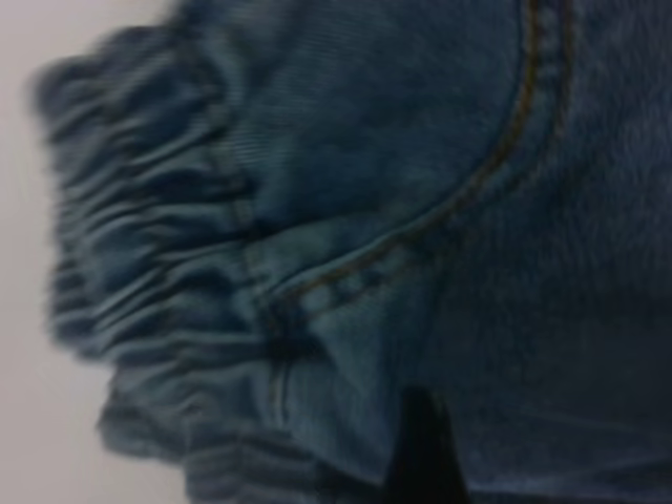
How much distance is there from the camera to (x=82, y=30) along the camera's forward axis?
0.743 feet

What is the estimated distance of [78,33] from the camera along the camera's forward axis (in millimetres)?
228

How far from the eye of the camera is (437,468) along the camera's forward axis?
0.093 m
